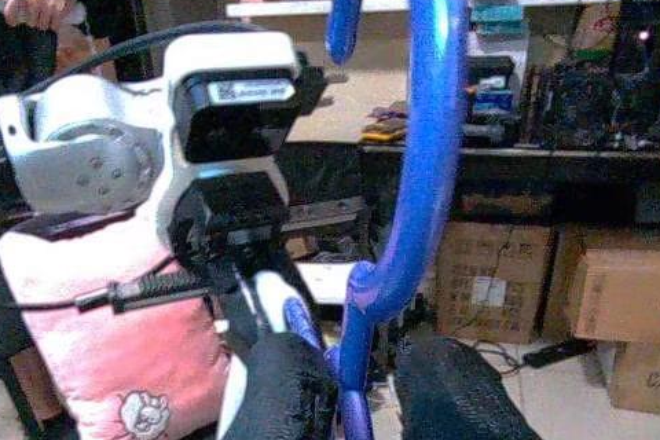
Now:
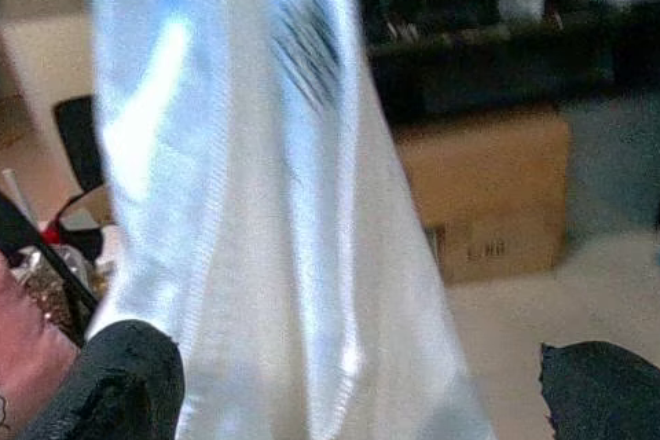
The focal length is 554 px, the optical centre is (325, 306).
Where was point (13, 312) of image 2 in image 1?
[197, 340]
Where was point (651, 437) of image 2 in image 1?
on the gripper
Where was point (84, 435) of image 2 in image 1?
on the gripper
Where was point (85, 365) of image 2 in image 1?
on the gripper
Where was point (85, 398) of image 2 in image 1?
on the gripper
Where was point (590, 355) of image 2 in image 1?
on the gripper
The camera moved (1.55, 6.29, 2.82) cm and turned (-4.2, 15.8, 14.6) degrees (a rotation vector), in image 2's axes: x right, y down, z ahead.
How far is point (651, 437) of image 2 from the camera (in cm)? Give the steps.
Match in image 1: it moves with the camera, so can't triangulate
Depth by eye ≈ 7.4 cm
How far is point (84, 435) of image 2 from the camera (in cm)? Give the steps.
Match in image 1: it moves with the camera, so can't triangulate
Depth by eye ≈ 6.8 cm
